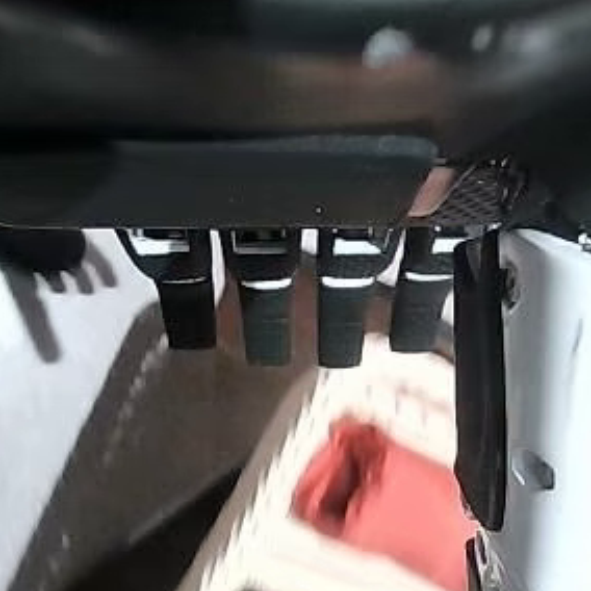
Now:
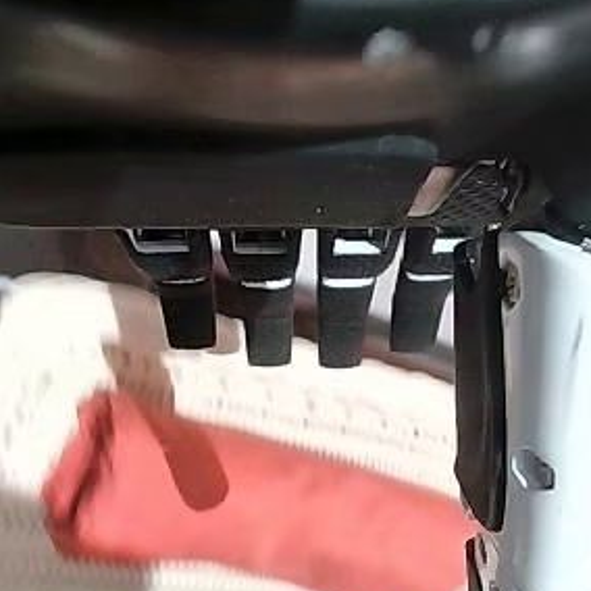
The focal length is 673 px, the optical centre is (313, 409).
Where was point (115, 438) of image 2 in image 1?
[386, 457]
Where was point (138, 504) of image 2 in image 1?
[394, 510]
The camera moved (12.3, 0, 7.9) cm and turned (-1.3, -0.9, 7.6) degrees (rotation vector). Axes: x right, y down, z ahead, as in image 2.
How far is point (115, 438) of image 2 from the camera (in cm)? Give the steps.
In image 1: (386, 457)
Lens distortion: small
With the camera's turn undone = (386, 457) rotated by (1.3, 0.9, -7.6) degrees = (401, 431)
Parallax in x = 401 - 115 = 286 px
Pixels from centre = 401 - 313 = 88 px
Depth = (focal length × move right - pixels from centre × move ahead) / parallax = (673 × 12.3 - 88 × 7.9) / 286 = (8277.9 - 695.2) / 286 = 7582.7 / 286 = 26.5 cm
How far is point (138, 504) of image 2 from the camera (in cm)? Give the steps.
In image 1: (394, 510)
Lens distortion: small
With the camera's turn undone = (394, 510) rotated by (1.3, 0.9, -7.6) degrees = (416, 482)
Parallax in x = 416 - 138 = 278 px
Pixels from centre = 416 - 313 = 103 px
Depth = (focal length × move right - pixels from centre × move ahead) / parallax = (673 × 12.3 - 103 × 7.9) / 278 = (8277.9 - 813.7) / 278 = 7464.2 / 278 = 26.8 cm
